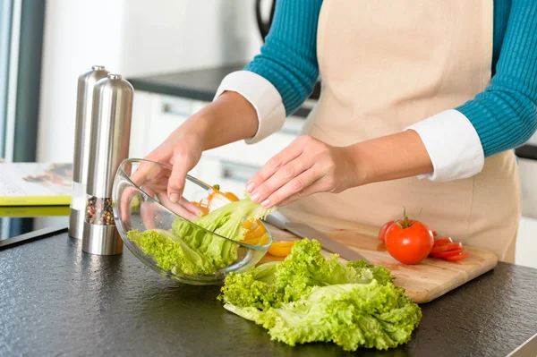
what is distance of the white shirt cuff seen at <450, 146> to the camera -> 1.59 m
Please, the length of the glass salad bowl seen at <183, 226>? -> 0.19 m
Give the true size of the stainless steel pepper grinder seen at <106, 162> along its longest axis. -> 0.23 m
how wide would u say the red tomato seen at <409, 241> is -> 0.06 m
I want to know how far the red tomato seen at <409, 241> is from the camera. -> 1.57 m
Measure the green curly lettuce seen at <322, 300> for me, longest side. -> 0.22 m
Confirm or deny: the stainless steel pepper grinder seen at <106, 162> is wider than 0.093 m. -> no
